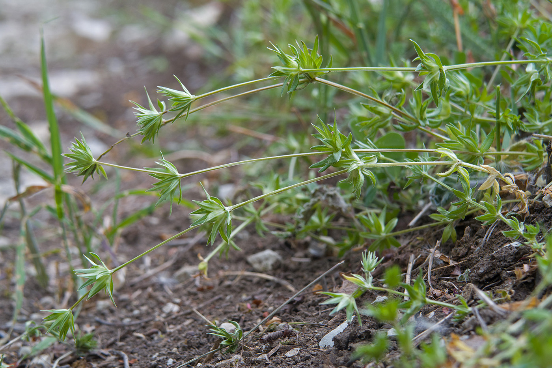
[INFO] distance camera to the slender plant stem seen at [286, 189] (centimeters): 16
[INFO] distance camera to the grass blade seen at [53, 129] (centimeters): 22
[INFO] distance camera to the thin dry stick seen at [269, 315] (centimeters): 18
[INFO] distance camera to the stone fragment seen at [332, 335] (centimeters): 17
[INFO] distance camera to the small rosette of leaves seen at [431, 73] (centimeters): 16
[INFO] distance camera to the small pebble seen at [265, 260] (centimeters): 23
